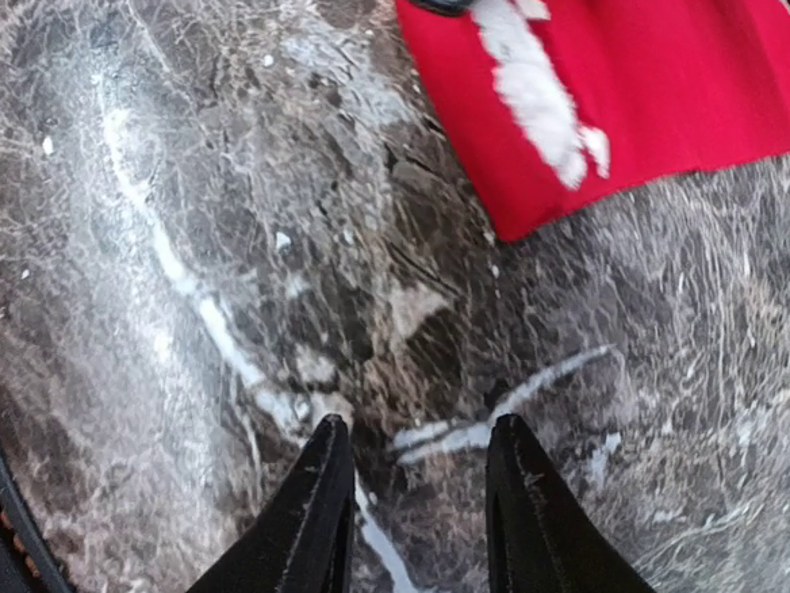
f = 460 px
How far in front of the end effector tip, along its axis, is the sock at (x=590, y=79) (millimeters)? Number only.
84

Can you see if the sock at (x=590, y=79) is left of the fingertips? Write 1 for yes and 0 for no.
0

